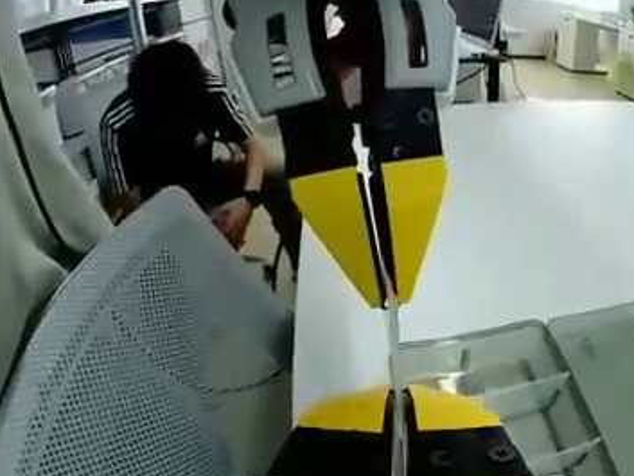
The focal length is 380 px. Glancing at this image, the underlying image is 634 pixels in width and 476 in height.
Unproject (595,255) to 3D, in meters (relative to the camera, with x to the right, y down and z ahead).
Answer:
(0.301, 0.024, 0.332)

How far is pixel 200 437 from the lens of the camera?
0.799 feet

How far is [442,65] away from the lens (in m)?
0.108

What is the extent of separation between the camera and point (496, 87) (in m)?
0.907

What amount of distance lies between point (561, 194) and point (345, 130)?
452mm

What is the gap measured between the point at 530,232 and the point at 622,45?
13.866 feet

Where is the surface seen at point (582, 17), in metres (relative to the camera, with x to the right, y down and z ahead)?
(3.096, -2.695, 3.142)

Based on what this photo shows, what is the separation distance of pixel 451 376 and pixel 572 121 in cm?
65.4

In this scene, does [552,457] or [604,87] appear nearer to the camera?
[552,457]

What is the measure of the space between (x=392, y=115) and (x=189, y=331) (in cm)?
23.2

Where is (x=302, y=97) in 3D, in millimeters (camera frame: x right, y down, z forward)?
(-5, -43, 113)

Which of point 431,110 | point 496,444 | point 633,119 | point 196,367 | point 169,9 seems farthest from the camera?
point 169,9

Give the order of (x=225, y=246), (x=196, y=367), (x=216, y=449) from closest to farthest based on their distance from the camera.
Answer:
(x=216, y=449) → (x=196, y=367) → (x=225, y=246)

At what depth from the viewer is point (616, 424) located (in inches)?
7.00

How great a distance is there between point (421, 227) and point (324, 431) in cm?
6.7

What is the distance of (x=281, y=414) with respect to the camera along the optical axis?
0.296 m

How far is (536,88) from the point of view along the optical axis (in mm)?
3022

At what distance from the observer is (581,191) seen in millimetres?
431

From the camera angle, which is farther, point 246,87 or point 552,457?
point 552,457

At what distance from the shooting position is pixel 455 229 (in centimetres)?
41.9

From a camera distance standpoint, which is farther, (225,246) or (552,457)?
(225,246)

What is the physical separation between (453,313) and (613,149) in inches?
19.54

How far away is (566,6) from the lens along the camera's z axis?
129.90 inches
